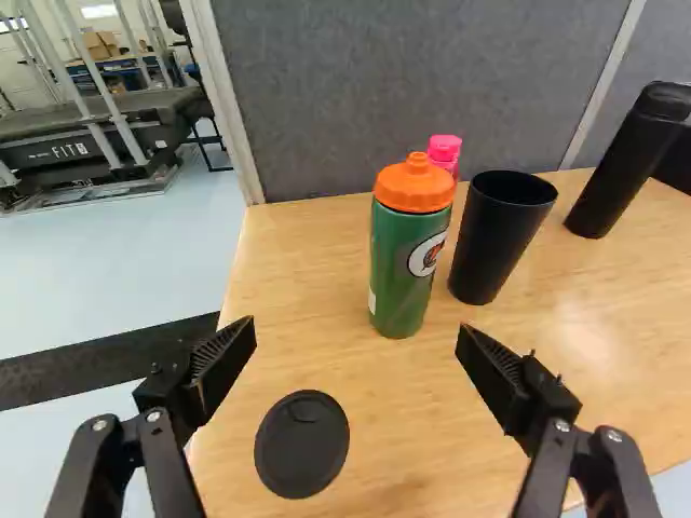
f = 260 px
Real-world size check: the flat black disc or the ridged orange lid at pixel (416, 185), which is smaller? The ridged orange lid.
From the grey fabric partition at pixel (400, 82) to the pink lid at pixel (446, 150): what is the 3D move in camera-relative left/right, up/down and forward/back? 4.4 cm to the right, 20.5 cm down and 13.9 cm back.
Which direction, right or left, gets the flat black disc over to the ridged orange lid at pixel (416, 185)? Right.
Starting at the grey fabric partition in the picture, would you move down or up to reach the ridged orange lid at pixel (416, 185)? Down.
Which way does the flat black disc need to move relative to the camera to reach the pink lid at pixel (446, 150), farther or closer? Farther.
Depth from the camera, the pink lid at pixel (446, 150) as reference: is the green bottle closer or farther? Closer.
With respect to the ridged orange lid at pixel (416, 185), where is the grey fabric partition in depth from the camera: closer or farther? Farther.
